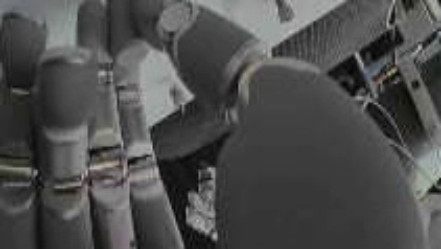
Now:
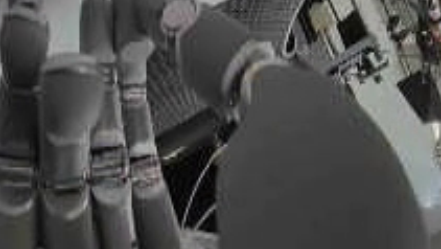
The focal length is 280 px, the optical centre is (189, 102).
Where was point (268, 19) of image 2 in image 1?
[378, 1]
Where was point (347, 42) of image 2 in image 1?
out of view
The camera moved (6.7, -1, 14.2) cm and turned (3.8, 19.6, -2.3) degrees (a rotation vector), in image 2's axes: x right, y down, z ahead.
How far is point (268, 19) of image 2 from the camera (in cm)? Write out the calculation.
Same point in image 1: (378, 1)
Lens distortion: too large to triangulate
Depth by eye: about 34.7 cm
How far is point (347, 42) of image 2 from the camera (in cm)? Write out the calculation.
Same point in image 1: out of view, so can't triangulate
Depth by eye: about 143.2 cm
